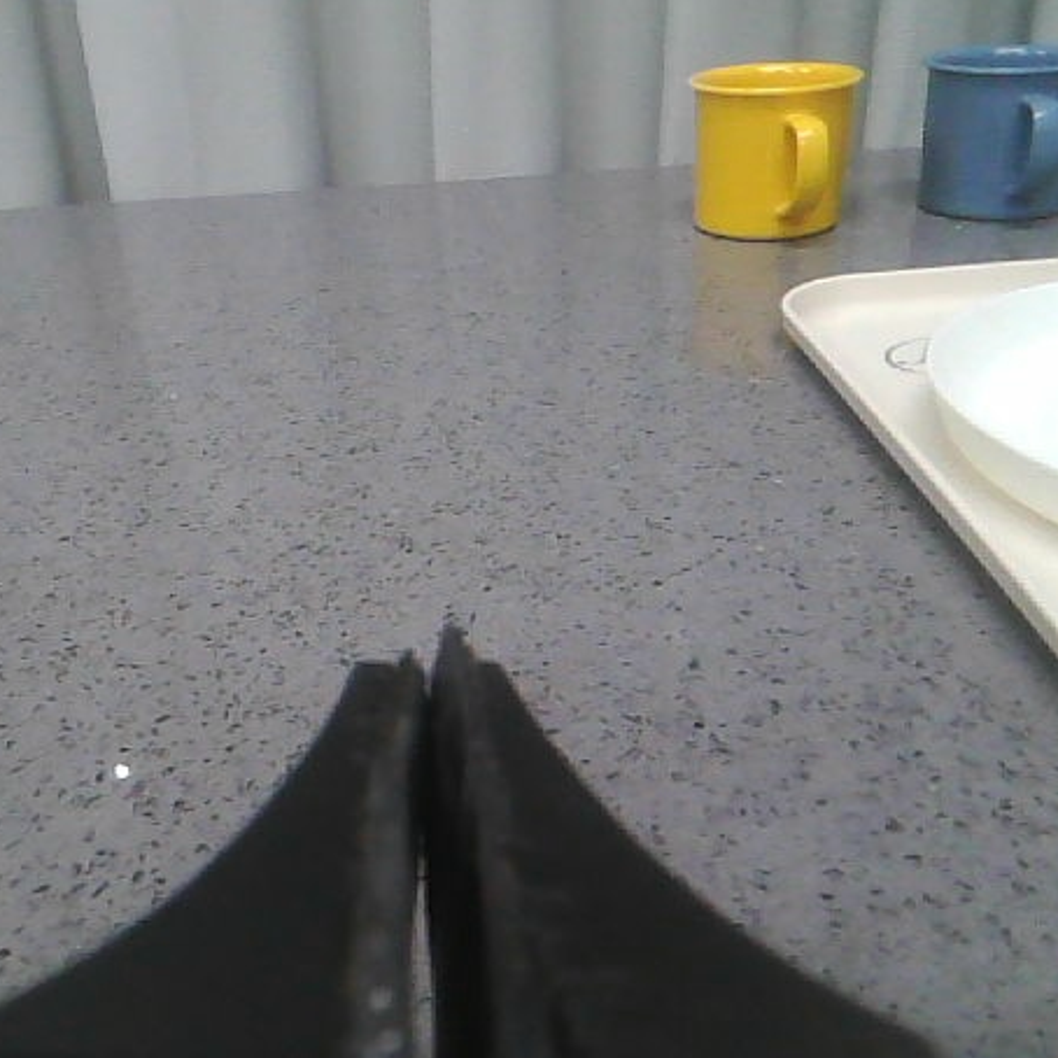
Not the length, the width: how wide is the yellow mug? 6.7 cm.
